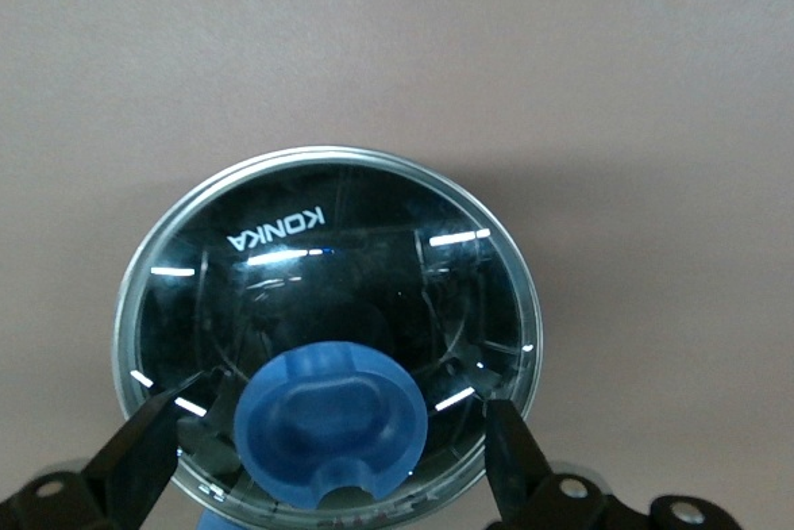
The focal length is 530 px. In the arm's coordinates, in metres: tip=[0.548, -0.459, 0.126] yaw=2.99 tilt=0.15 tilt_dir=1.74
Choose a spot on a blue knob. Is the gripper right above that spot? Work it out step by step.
Blue knob: at (327, 419)
Spot straight below the gripper: (333, 405)
Gap right in the picture ≈ -0.002 m
Gap up in the picture ≈ -0.005 m
Picture right, in the arm's axes = (cos(yaw), sin(yaw)) = (cos(2.99), sin(2.99)) = (-0.989, 0.151)
Picture up, in the arm's axes = (-sin(yaw), cos(yaw)) = (-0.151, -0.989)
Move = gap right × picture right + gap up × picture up = -0.002 × (-0.989, 0.151) + (-0.005) × (-0.151, -0.989) = (0.003, 0.005) m
Target = tip + move = (0.548, -0.459) + (0.003, 0.005) = (0.551, -0.454) m
Length of the move = √(0.003² + 0.005²) = 0.006 m
Lined up (within 0.02 m)? 0.006 < 0.02, so yes
